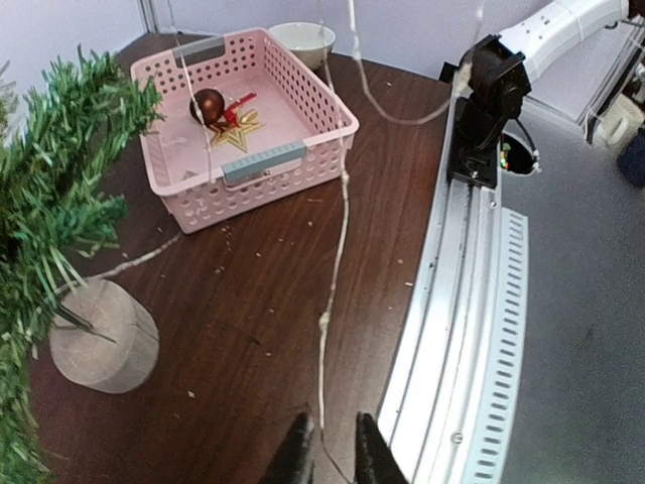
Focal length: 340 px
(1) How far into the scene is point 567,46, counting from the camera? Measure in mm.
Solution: 294 millimeters
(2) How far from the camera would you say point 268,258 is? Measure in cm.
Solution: 33.3 centimeters
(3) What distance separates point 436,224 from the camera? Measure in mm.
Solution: 368 millimeters
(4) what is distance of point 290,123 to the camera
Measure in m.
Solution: 0.432 meters
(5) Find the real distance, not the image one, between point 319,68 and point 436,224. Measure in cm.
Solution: 35.1 centimeters
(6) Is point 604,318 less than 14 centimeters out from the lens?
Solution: No
